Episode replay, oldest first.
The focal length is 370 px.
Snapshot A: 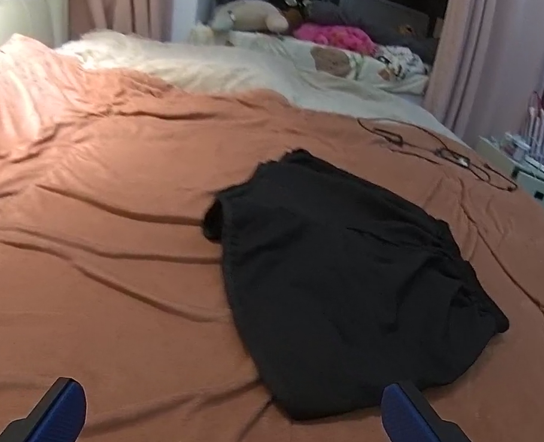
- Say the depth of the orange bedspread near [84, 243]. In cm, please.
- 35.7 centimetres
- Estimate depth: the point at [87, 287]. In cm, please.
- 30.9 centimetres
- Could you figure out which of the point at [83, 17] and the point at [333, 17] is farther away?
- The point at [333, 17]
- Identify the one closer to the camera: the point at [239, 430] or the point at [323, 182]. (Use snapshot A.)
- The point at [239, 430]
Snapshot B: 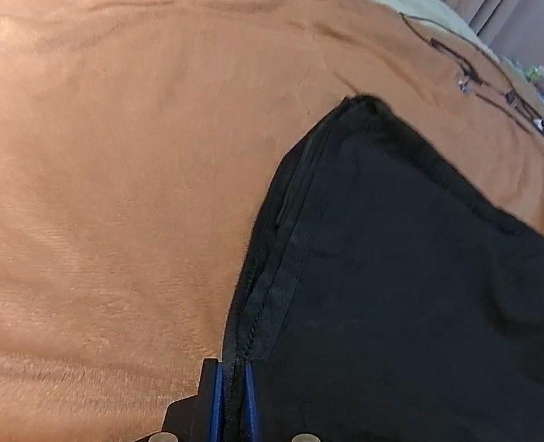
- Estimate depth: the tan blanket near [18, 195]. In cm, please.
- 14.0 centimetres
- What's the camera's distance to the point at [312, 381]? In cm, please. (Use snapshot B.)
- 13.9 centimetres
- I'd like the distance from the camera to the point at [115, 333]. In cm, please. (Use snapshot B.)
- 12.4 centimetres
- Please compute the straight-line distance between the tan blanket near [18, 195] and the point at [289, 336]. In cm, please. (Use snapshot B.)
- 13.9 centimetres
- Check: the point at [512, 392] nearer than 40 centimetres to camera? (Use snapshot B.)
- Yep
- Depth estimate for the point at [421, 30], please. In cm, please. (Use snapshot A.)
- 228.6 centimetres
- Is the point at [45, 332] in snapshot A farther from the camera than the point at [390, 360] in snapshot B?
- Yep
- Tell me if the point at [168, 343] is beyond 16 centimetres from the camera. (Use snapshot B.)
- Nope
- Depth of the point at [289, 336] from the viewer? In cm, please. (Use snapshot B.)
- 14.8 centimetres
